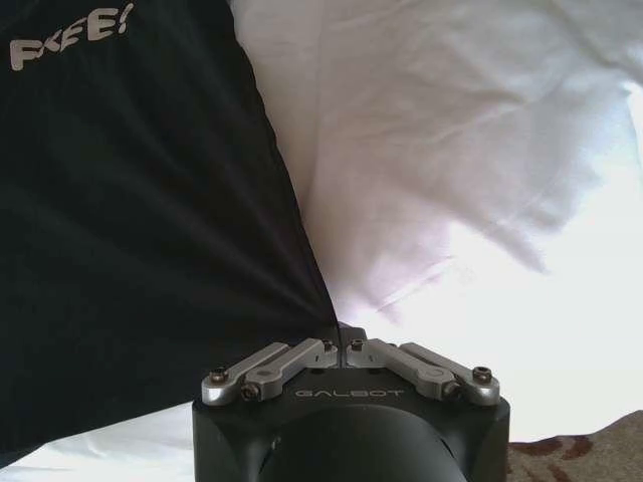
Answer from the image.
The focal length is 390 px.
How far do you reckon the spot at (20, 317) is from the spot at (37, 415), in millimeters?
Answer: ~75mm.
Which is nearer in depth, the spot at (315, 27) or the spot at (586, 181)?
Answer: The spot at (586, 181).
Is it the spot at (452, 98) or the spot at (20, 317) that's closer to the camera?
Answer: The spot at (452, 98).
